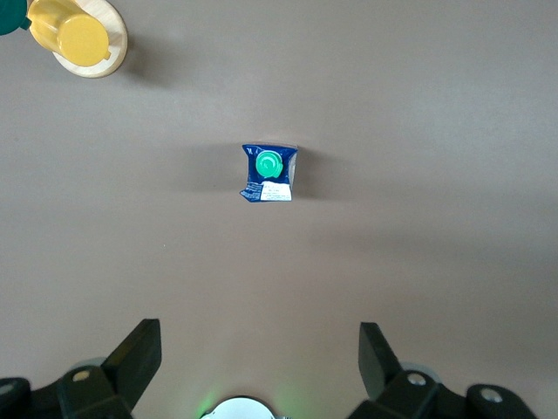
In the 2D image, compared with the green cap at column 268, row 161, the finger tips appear lower.
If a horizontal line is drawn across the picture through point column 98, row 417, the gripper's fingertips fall above it.
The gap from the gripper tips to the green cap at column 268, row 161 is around 283 mm.
